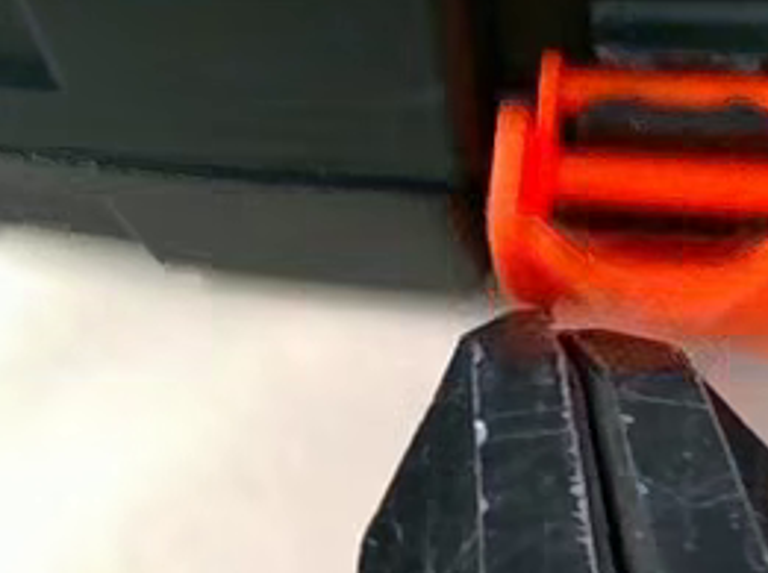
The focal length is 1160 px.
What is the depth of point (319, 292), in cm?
14.5
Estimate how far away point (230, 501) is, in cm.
13.1
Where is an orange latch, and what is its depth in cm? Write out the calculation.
Pixel: (666, 201)
Opposite edges: (659, 331), (672, 72)
Size in the image = √((672 − 659)² + (331 − 72)²) = 259 px
True size ≈ 2.1 cm
Depth = focal length × true size ÷ size in the image = 1160 × 2.1 ÷ 259 = 9.4 cm
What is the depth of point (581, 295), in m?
0.095
